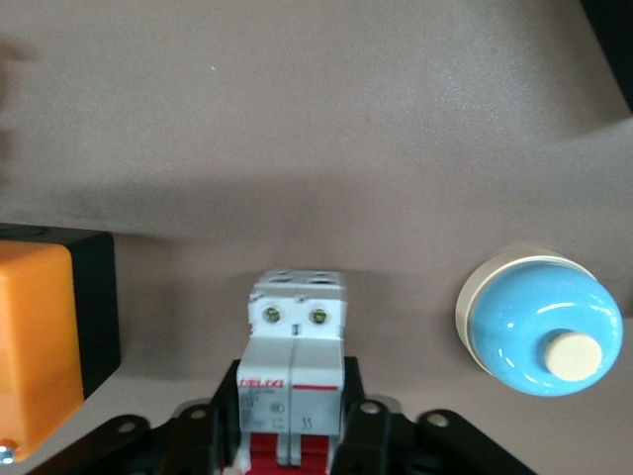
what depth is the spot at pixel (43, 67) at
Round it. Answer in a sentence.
By my estimate, the spot at pixel (43, 67) is 7 inches from the camera.

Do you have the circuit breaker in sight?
Yes

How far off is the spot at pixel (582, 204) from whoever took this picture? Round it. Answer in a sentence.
The camera is separated from the spot at pixel (582, 204) by 7 inches.

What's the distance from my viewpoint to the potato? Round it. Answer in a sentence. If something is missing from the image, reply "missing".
missing

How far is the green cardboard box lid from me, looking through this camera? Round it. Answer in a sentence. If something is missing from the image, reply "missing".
missing

